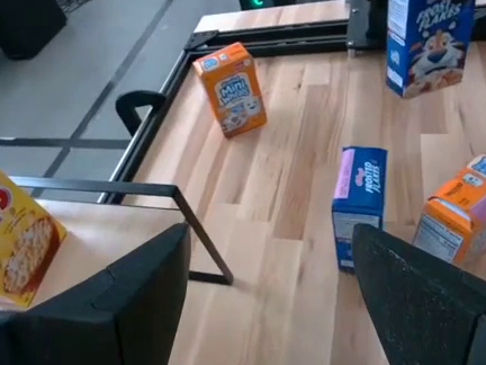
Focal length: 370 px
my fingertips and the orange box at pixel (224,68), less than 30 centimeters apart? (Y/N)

N.

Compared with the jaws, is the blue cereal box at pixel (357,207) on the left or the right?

Right.

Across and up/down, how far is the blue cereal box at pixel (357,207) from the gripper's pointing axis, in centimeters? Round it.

8 centimeters right; 7 centimeters down.

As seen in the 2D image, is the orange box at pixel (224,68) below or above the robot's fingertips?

Above.

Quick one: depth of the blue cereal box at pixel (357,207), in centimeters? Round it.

About 30 centimeters.

